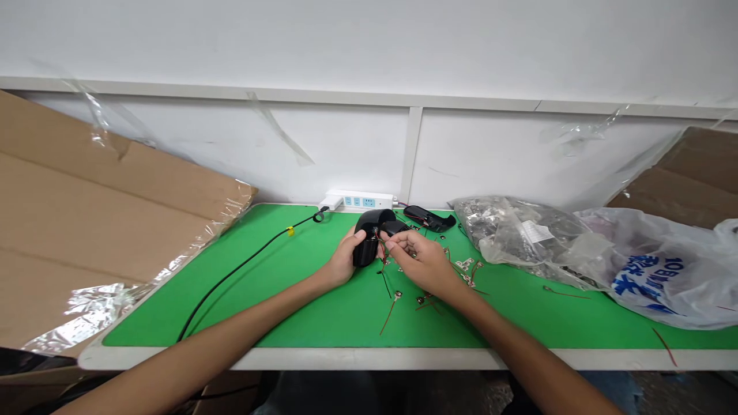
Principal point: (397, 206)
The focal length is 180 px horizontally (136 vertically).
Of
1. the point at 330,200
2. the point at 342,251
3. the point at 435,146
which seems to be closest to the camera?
the point at 342,251

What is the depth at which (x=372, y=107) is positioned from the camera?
1.124 feet

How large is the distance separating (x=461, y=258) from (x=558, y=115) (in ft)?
1.39

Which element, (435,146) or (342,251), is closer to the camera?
(342,251)

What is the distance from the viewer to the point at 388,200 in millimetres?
478

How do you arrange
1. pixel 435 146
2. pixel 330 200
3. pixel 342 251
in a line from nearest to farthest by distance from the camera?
1. pixel 342 251
2. pixel 435 146
3. pixel 330 200

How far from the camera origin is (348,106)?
339 mm

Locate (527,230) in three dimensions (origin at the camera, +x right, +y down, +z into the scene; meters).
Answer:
(0.269, 0.067, 0.378)

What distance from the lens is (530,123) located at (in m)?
0.37

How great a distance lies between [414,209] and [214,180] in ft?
1.48

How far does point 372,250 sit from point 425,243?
0.10 meters

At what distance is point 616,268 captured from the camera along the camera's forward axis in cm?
35.6

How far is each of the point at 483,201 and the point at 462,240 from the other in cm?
14.7

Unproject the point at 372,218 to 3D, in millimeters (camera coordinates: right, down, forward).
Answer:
(-39, 26, 285)

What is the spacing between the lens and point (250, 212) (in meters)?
0.48

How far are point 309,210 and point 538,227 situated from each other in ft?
1.80

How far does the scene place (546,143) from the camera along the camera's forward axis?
411mm

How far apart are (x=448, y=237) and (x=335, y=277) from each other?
0.906ft

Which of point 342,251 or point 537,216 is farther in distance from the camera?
point 537,216

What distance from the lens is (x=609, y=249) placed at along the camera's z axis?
389 millimetres

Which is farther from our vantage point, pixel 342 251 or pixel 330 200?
pixel 330 200

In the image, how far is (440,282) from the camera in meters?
0.24

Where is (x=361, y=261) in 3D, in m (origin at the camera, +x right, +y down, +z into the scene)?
(-0.060, 0.122, 0.304)
